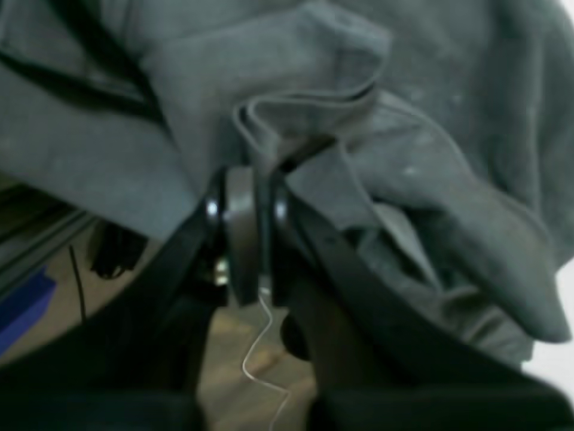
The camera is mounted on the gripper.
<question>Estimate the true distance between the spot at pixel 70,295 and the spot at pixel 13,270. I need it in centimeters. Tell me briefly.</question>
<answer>Somewhere around 86.0 centimetres.</answer>
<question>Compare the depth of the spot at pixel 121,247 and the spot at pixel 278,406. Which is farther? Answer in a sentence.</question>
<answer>The spot at pixel 278,406 lies farther out.</answer>
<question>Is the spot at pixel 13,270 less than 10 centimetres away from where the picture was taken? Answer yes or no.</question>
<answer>No.</answer>
